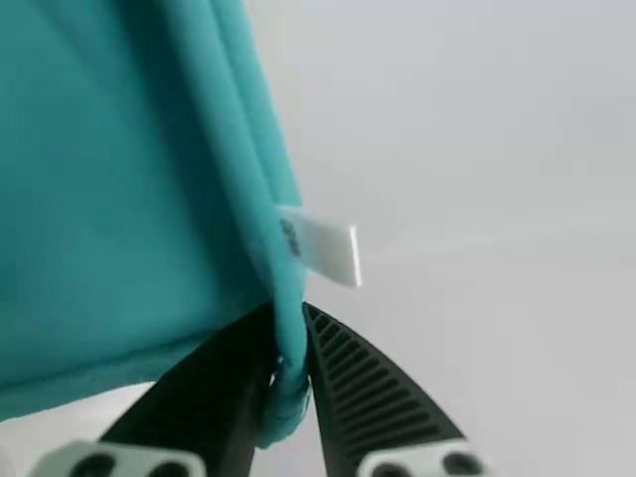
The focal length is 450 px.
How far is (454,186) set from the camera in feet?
2.156

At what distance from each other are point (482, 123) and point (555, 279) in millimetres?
277

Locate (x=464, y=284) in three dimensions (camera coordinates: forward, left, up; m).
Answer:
(0.709, -0.237, -0.080)

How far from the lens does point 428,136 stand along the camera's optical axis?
0.591m

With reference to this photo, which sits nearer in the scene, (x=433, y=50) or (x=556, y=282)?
(x=433, y=50)

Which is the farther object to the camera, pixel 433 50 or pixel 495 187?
pixel 495 187

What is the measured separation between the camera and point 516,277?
69.4 centimetres

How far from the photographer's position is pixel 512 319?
664 mm

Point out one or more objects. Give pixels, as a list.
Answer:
- white label (323, 247)

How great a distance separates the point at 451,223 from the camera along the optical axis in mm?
717

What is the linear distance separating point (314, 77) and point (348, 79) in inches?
1.57

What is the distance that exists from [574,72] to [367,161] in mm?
262

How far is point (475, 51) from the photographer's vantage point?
0.496 m

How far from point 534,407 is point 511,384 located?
0.127 feet

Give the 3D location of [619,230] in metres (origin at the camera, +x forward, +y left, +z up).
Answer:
(0.692, -0.468, 0.005)

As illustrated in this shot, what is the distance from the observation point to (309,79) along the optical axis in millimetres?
535

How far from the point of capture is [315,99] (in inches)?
21.89
